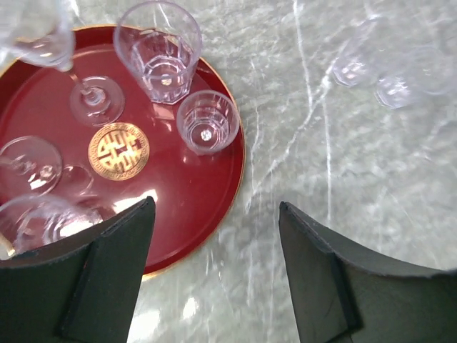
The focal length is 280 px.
**Question:** If someone named the wrong side of the gold emblem @ (118, 150) for the short tumbler @ (208, 121) from the camera's view, which side would a correction say: left or right?
A) right
B) left
**Answer:** A

**Question:** Which horizontal direction in the image must a gripper holding the gold emblem @ (118, 150) go to deliver it to the short tumbler @ (208, 121), right or left?
A) right
B) left
**Answer:** A

